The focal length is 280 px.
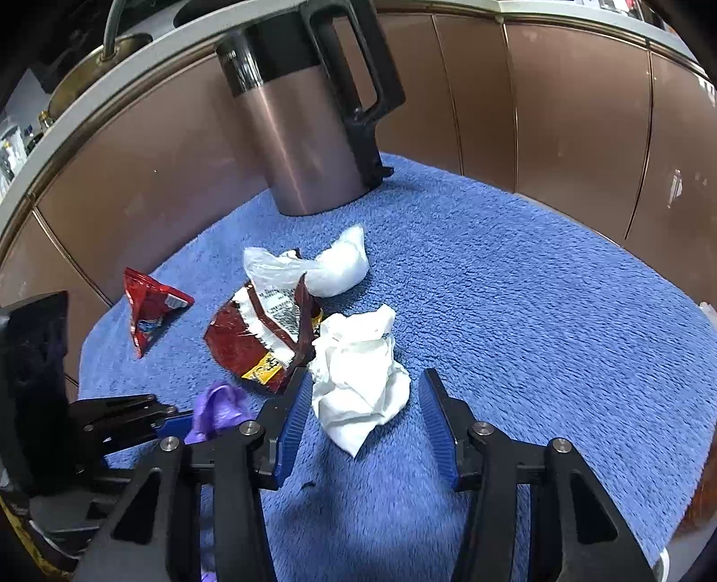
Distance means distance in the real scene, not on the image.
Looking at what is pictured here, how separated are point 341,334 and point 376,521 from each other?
0.317ft

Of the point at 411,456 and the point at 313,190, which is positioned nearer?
the point at 411,456

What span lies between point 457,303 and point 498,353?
1.74 inches

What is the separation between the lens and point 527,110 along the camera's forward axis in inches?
22.53

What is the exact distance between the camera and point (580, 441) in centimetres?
9.3

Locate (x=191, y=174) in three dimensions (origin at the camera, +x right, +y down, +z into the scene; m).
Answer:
(-0.272, -0.206, 0.339)

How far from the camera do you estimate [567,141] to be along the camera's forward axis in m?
0.529

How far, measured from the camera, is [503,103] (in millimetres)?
577

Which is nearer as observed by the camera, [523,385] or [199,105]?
[523,385]

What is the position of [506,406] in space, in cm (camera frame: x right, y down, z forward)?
(7.2, 5.2, 12.0)

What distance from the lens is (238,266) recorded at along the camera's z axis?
0.273 meters

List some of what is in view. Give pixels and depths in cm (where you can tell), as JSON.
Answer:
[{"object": "red packet", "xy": [148, 309], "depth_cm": 21.5}, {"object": "crumpled white tissue", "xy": [359, 380], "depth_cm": 12.7}, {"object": "tall metal jug", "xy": [305, 134], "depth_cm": 23.4}, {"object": "purple bag", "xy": [220, 407], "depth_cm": 12.7}, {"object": "clear plastic bag", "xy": [332, 264]}, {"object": "torn dark red snack wrapper", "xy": [242, 344], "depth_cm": 16.5}]

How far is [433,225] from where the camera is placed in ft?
0.752

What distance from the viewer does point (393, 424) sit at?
0.434 ft

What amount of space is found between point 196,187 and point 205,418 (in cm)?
38.8

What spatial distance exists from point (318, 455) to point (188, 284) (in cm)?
26.4

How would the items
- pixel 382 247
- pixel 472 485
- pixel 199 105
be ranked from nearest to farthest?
pixel 472 485, pixel 382 247, pixel 199 105

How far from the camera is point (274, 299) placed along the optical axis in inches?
7.44
